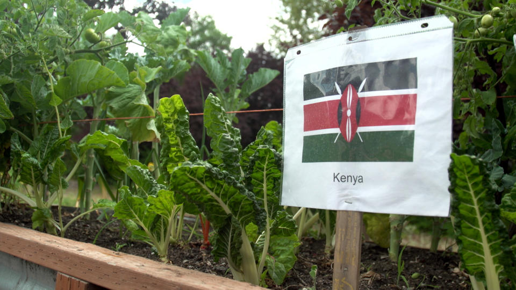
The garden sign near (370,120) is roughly 11 in across.
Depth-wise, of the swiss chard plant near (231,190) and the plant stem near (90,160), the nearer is the swiss chard plant.
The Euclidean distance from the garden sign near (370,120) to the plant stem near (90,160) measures 34 in.
